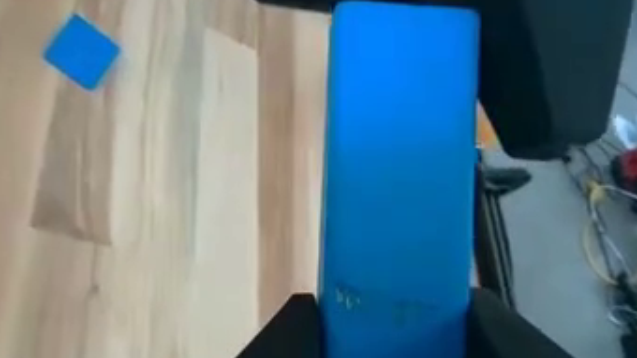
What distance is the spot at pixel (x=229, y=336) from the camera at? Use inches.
12.9 in

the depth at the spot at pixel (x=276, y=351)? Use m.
0.079 m

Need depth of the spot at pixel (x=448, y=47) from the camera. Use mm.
101 mm

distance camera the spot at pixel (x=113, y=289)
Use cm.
29.7 cm

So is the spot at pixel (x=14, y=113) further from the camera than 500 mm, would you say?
No

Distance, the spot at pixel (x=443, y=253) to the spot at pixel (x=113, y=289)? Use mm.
238 mm

